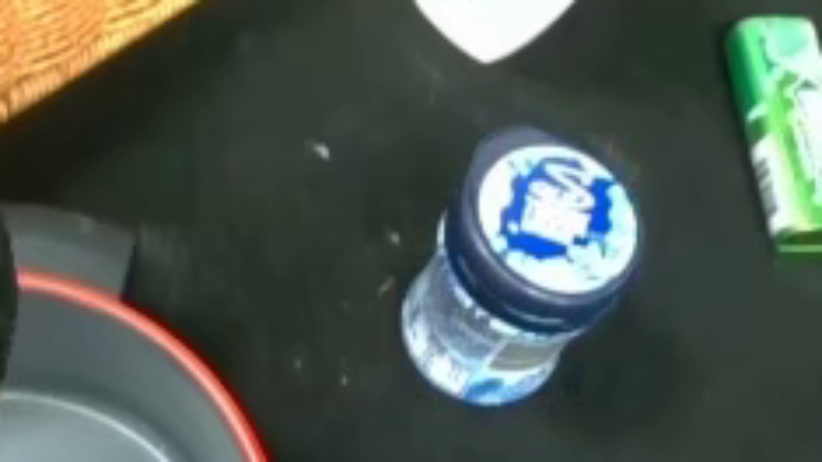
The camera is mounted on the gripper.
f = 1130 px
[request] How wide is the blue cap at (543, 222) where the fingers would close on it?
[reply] Around 4.5 cm across.
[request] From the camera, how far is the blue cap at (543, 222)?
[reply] I'd say 27.4 cm.
